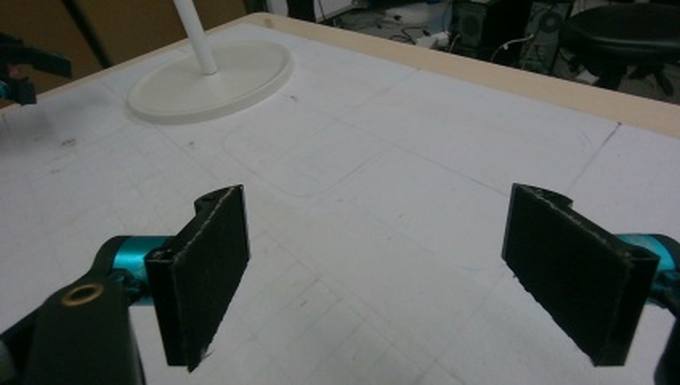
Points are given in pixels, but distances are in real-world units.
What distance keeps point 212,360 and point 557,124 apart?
287 millimetres

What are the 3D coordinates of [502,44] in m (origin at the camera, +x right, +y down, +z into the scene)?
(0.709, -0.645, 1.494)

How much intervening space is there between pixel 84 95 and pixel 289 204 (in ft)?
1.365

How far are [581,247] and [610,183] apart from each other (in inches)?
7.40

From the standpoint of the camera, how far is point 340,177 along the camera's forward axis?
26.7 centimetres

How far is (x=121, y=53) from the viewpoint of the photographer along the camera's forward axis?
5.063 feet

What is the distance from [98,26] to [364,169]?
1703 millimetres

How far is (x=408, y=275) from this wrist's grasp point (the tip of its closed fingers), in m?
0.095

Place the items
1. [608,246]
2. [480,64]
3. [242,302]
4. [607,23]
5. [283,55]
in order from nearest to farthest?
[608,246] → [242,302] → [480,64] → [283,55] → [607,23]

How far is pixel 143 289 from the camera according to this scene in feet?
0.235

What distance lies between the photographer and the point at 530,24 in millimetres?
1437

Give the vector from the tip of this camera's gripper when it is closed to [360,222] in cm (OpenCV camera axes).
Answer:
(0.5, 1.1, 11.7)

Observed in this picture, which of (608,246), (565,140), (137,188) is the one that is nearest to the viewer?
(608,246)

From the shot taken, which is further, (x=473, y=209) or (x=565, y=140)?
(x=565, y=140)

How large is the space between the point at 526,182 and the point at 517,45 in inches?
62.11

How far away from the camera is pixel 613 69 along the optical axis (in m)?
0.857

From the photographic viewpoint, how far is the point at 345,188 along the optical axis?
25.6 centimetres

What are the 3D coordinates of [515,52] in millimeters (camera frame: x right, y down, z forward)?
(785, -626, 1533)

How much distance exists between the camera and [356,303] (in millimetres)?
187

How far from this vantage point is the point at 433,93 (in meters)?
0.334

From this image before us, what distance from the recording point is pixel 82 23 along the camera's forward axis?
55.42 inches

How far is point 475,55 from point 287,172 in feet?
4.855

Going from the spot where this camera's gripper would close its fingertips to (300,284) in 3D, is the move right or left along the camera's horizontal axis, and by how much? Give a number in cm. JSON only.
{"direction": "left", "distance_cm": 3.1}

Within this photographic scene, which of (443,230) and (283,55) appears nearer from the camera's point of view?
(443,230)

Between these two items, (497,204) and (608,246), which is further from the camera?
(497,204)

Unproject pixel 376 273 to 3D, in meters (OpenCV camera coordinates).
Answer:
(0.021, 0.046, 0.199)

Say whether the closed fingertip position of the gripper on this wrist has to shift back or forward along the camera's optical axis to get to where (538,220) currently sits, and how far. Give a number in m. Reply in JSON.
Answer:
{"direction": "back", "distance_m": 0.027}
